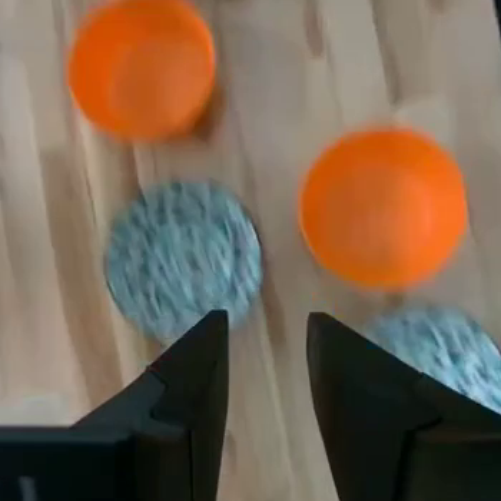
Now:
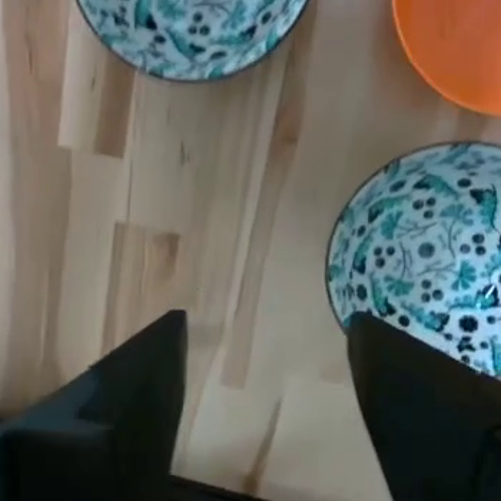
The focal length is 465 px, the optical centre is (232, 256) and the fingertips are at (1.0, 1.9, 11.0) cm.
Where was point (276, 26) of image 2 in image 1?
[248, 283]
